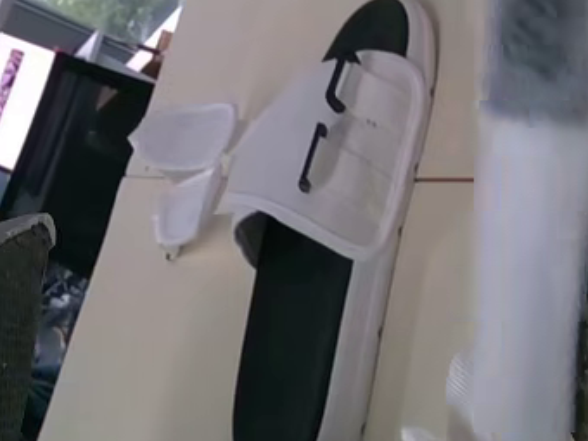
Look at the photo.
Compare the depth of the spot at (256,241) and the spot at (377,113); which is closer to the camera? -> the spot at (377,113)
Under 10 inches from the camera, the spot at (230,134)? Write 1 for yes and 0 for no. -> 0
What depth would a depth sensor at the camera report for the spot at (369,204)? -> 12.8 inches
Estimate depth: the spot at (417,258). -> 12.6 inches
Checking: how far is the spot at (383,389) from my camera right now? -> 12.3 inches
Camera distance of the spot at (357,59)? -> 13.2 inches
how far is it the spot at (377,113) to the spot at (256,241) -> 4.2 inches
